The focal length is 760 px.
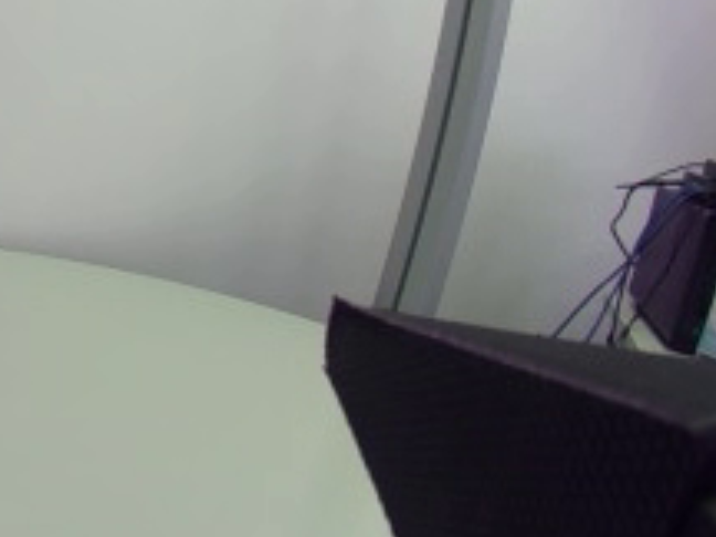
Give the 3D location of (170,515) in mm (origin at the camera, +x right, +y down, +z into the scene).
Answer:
(-99, 146, 417)

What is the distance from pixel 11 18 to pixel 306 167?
0.414 meters

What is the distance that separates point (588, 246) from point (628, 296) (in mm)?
200

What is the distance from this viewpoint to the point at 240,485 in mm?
470

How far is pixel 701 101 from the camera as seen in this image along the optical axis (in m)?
1.534

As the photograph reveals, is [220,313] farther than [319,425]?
Yes

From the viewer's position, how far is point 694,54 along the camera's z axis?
1.464 meters

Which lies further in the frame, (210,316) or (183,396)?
(210,316)

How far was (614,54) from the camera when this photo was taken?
50.62 inches

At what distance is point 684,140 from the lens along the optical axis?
153.1cm

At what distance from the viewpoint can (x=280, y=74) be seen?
889mm

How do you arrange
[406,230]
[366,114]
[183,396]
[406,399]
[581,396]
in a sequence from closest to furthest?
[581,396] < [406,399] < [183,396] < [406,230] < [366,114]

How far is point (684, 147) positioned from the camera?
1537 millimetres

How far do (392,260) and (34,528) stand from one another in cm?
52.0

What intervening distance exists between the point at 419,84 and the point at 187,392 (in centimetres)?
60.3

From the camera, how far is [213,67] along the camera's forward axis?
0.835 metres

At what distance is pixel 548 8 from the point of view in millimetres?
1148

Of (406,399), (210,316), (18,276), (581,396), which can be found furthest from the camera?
(210,316)

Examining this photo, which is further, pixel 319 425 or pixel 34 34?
pixel 34 34

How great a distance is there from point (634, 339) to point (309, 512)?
719 millimetres

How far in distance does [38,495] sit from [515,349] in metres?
0.383

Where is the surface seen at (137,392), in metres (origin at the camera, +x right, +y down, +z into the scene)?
(-0.160, 0.096, 0.545)

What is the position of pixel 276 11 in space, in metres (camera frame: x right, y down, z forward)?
(-0.089, -0.303, 0.857)
